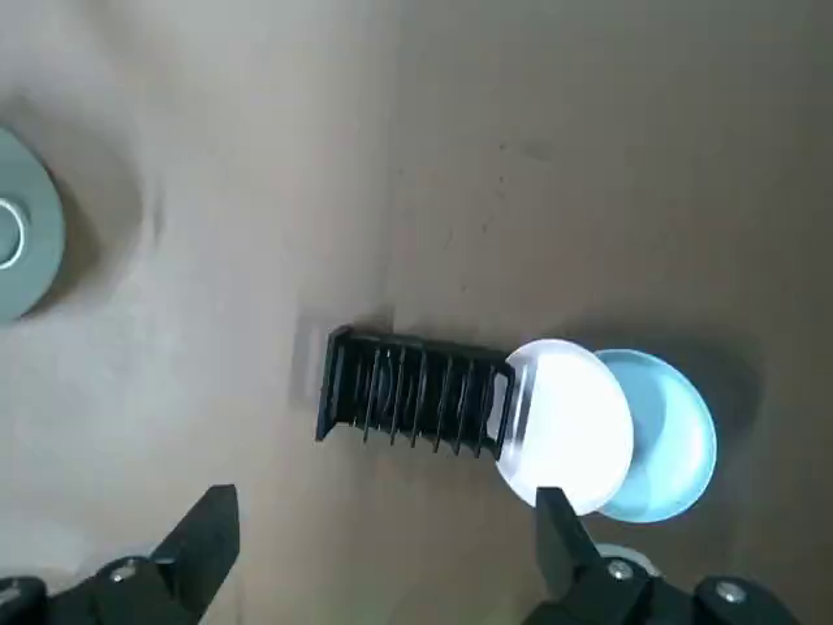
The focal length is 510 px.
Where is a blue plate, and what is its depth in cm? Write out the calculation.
Pixel: (660, 452)
Edge pixels: (656, 357), (658, 521)
Size in the image = sqrt((658 - 656)**2 + (521 - 357)**2) = 164 px
Actual size ~ 17.0 cm
Depth = focal length * actual size / size in the image = 510 * 17.0 / 164 = 52.9 cm
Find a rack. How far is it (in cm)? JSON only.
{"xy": [413, 392], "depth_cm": 58.9}
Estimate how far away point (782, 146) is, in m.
0.585
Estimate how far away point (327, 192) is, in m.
0.601
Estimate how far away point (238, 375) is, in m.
0.626
